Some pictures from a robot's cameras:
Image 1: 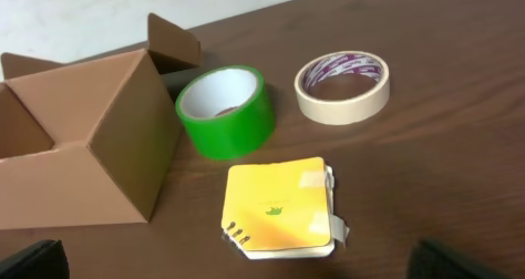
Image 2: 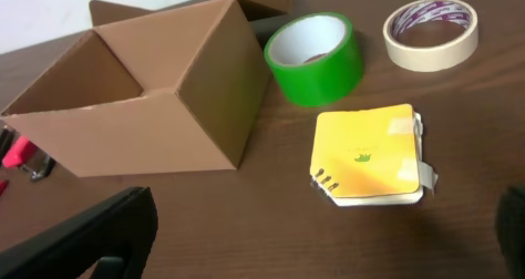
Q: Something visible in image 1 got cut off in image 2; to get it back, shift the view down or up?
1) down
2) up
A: 2
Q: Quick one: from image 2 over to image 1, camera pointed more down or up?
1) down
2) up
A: 2
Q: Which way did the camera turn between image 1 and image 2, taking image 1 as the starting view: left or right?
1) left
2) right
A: 1
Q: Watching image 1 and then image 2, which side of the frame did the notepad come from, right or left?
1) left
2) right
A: 1
